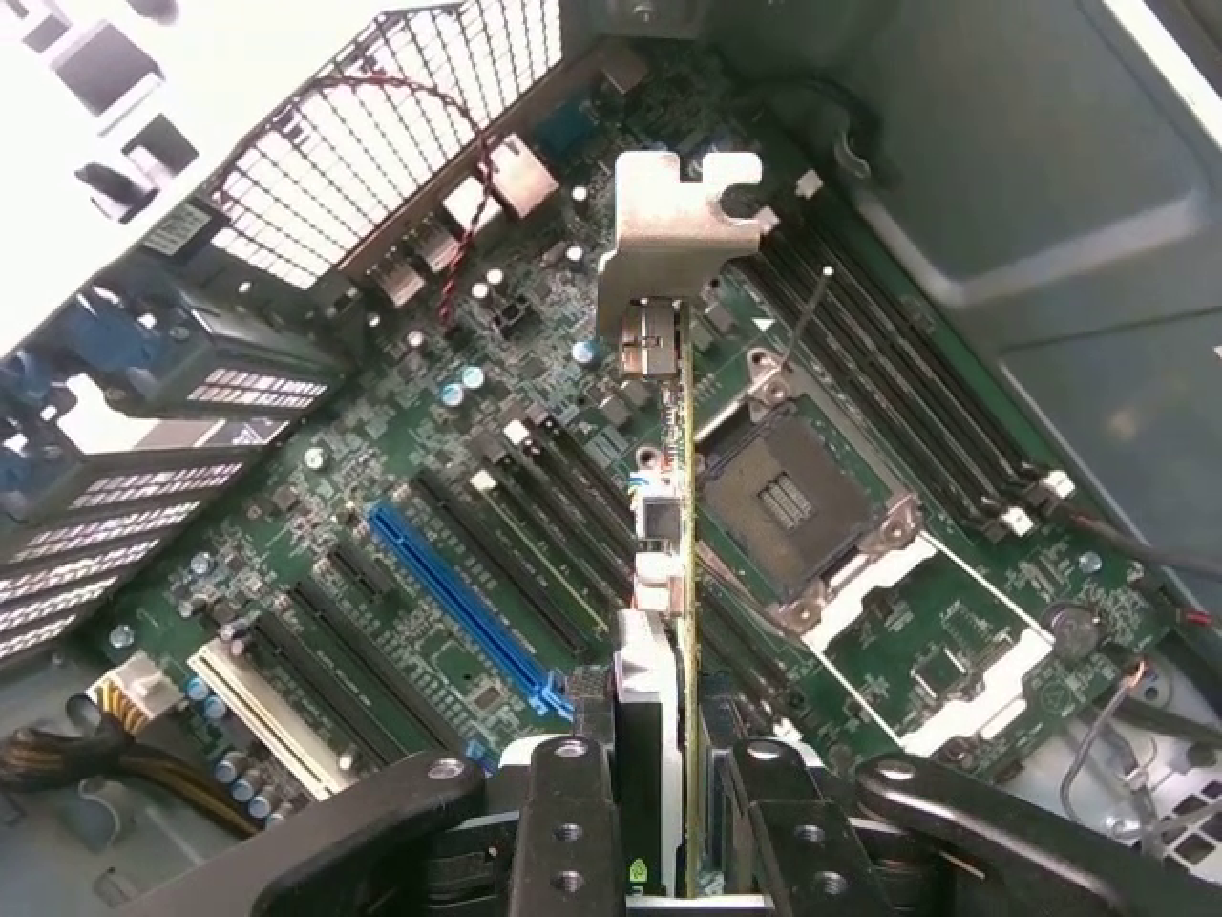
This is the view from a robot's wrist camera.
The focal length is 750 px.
the CPU socket, width
[A] 9 cm
[B] 4 cm
[C] 36 cm
[D] 18 cm
=> A
Please give distance of the CPU socket at column 795, row 501 from the motherboard at column 459, row 476.
[A] 7 cm
[B] 13 cm
=> B
how far away is the CPU socket from the camera in this shot
[A] 56 cm
[B] 29 cm
=> B
